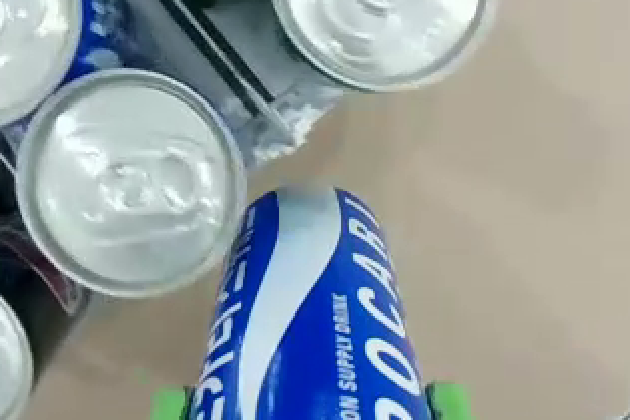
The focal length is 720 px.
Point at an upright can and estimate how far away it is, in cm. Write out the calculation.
Position in the image: (133, 181)
Opposite edges: (59, 95), (202, 274)
Size in pixels = √((202 - 59)² + (274 - 95)²) = 229 px
Physical size ≈ 5.2 cm
Distance from the camera = focal length × physical size / size in pixels = 720 × 5.2 / 229 = 16.3 cm
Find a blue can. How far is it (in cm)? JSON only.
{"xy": [307, 374], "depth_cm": 12.0}
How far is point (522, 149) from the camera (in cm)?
31.7
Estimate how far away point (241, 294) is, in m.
0.155
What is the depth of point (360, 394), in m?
0.116
